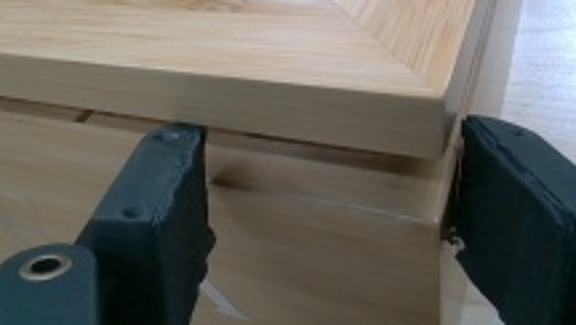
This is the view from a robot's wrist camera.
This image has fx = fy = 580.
The estimated depth of the point at 425,273 from the camera is 93 mm.
Comparing the point at 265,225 and the point at 564,310, the more distant object is the point at 265,225.
distance from the point at 265,225 to the point at 476,179 is roughly 35 mm
The z-distance from the camera to the point at 430,206 is 85 mm.
The z-distance from the camera to the point at 446,257 is 95 mm.
